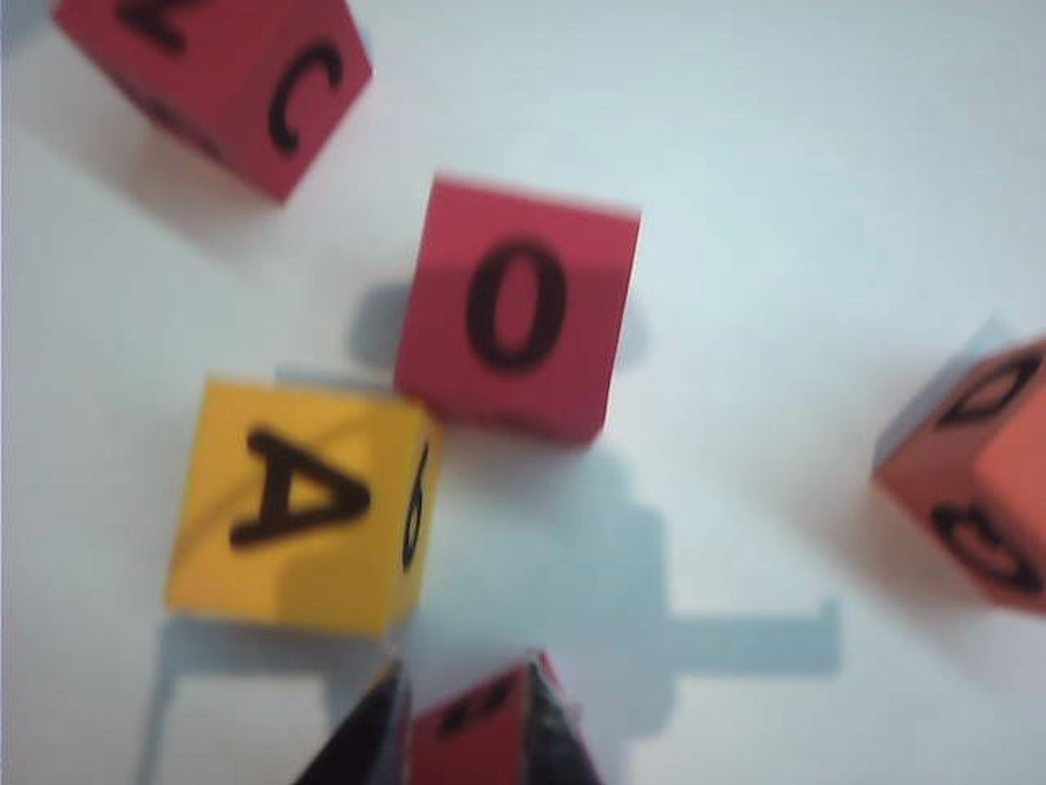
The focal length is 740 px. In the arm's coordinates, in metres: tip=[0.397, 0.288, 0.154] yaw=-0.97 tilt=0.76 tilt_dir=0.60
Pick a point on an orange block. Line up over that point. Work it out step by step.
Orange block: at (968, 473)
Where the gripper would land: (502, 607)
Gap right in the image ~ 0.108 m
Gap up in the image ~ 0.035 m
Image right, in the arm's axes = (cos(yaw), sin(yaw)) = (cos(-0.97), sin(-0.97)) = (0.565, -0.825)
Image up, in the arm's axes = (-sin(yaw), cos(yaw)) = (0.825, 0.565)
Move = gap right * image right + gap up * image up = 0.108 * (0.565, -0.825) + 0.035 * (0.825, 0.565) = (0.090, -0.069) m
Target = tip + move = (0.397, 0.288) + (0.090, -0.069) = (0.487, 0.219) m
Length of the move = sqrt(0.090**2 + (-0.069)**2) = 0.113 m
Lined up before moving (within 0.02 m)? 0.113 >= 0.02, so no
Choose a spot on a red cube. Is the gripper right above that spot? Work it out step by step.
Red cube: at (507, 731)
Where the gripper would land: (502, 607)
Gap right in the image ~ 0.004 m
Gap up in the image ~ -0.022 m
Image right, in the arm's axes = (cos(yaw), sin(yaw)) = (cos(-0.97), sin(-0.97)) = (0.565, -0.825)
Image up, in the arm's axes = (-sin(yaw), cos(yaw)) = (0.825, 0.565)
Move = gap right * image right + gap up * image up = 0.004 * (0.565, -0.825) + (-0.022) * (0.825, 0.565) = (-0.016, -0.016) m
Target = tip + move = (0.397, 0.288) + (-0.016, -0.016) = (0.381, 0.272) m
Length of the move = sqrt((-0.016)**2 + (-0.016)**2) = 0.023 m
Lined up (within 0.02 m)? 0.023 >= 0.02, so no
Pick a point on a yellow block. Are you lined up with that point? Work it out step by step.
Yellow block: at (332, 560)
Where the gripper would land: (502, 607)
Gap right in the image ~ -0.036 m
Gap up in the image ~ 0.013 m
Image right, in the arm's axes = (cos(yaw), sin(yaw)) = (cos(-0.97), sin(-0.97)) = (0.565, -0.825)
Image up, in the arm's axes = (-sin(yaw), cos(yaw)) = (0.825, 0.565)
Move = gap right * image right + gap up * image up = -0.036 * (0.565, -0.825) + 0.013 * (0.825, 0.565) = (-0.010, 0.037) m
Target = tip + move = (0.397, 0.288) + (-0.010, 0.037) = (0.387, 0.325) m
Length of the move = sqrt((-0.010)**2 + 0.037**2) = 0.038 m
Lined up (within 0.02 m)? 0.038 >= 0.02, so no
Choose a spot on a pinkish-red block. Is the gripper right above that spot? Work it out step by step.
Pinkish-red block: at (520, 278)
Where the gripper would land: (502, 607)
Gap right in the image ~ 0.005 m
Gap up in the image ~ 0.078 m
Image right, in the arm's axes = (cos(yaw), sin(yaw)) = (cos(-0.97), sin(-0.97)) = (0.565, -0.825)
Image up, in the arm's axes = (-sin(yaw), cos(yaw)) = (0.825, 0.565)
Move = gap right * image right + gap up * image up = 0.005 * (0.565, -0.825) + 0.078 * (0.825, 0.565) = (0.067, 0.040) m
Target = tip + move = (0.397, 0.288) + (0.067, 0.040) = (0.464, 0.328) m
Length of the move = sqrt(0.067**2 + 0.040**2) = 0.078 m
Lined up (within 0.02 m)? 0.078 >= 0.02, so no
